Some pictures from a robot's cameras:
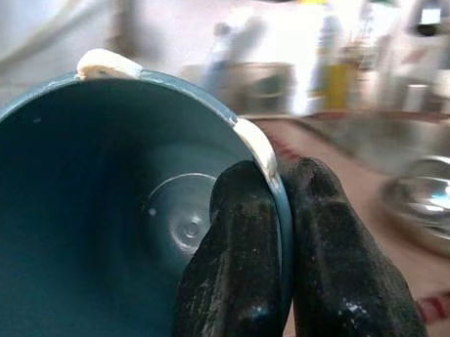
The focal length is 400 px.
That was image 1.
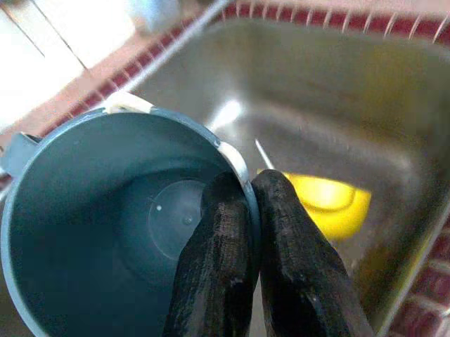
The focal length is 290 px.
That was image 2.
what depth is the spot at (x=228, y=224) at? 65 millimetres
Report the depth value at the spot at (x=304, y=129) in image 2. 387 millimetres
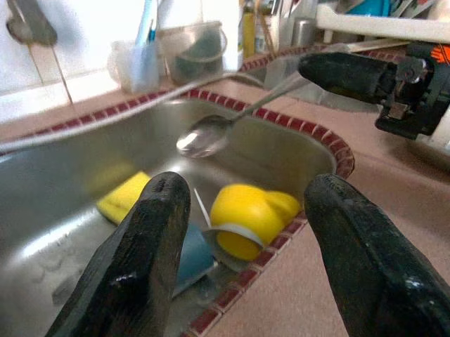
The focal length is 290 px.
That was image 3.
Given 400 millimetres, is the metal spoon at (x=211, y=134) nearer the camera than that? yes
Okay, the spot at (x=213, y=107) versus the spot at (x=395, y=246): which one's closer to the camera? the spot at (x=395, y=246)
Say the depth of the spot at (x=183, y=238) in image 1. 148 millimetres
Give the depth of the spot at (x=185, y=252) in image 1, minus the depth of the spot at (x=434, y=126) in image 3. -25 millimetres
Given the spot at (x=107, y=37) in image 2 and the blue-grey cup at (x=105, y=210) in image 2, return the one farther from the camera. the spot at (x=107, y=37) in image 2
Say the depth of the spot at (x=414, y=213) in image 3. 232 millimetres
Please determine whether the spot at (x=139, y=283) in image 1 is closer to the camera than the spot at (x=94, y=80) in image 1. no
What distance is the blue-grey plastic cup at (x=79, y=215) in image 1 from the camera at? 131 millimetres
